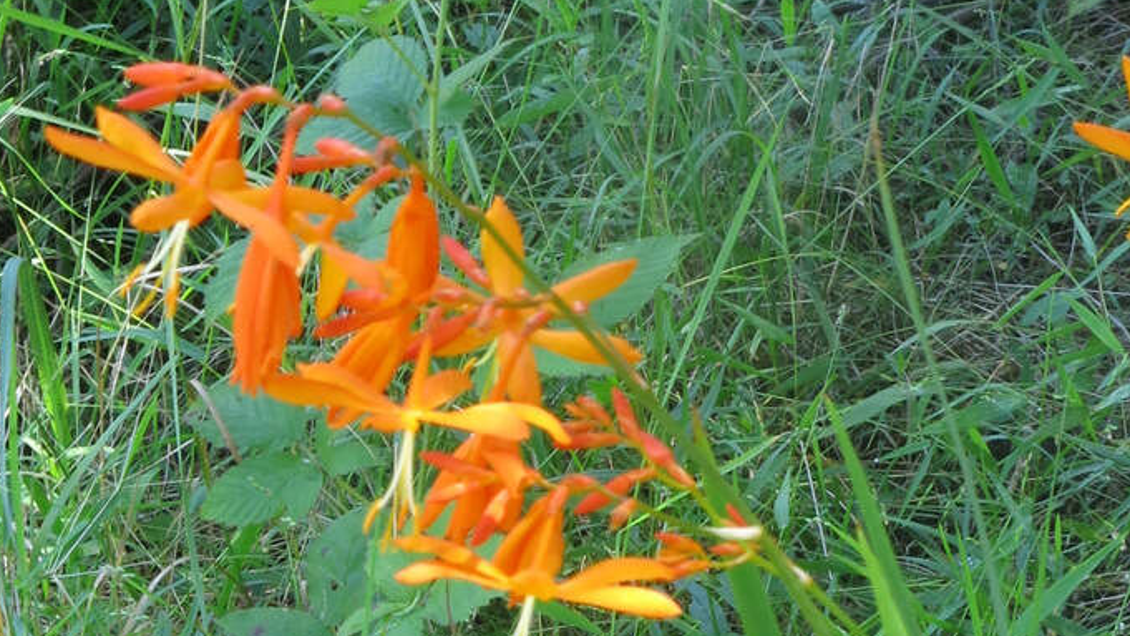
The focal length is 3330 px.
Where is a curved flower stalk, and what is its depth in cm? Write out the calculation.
Location: (423, 361)
Opposite edges: (126, 73), (679, 605)
Size in pixels = √((679 − 126)² + (605 − 73)²) = 767 px
True size ≈ 13.7 cm
Distance = focal length × true size ÷ size in pixels = 3330 × 13.7 ÷ 767 = 59.5 cm
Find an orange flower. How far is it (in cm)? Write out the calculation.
Location: (541, 587)
Opposite edges: (402, 587), (692, 573)
Size in pixels = √((692 − 402)² + (587 − 573)²) = 290 px
True size ≈ 5.0 cm
Distance = focal length × true size ÷ size in pixels = 3330 × 5.0 ÷ 290 = 57.4 cm
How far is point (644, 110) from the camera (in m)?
1.16
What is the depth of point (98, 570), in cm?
104.8
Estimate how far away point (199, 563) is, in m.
1.05
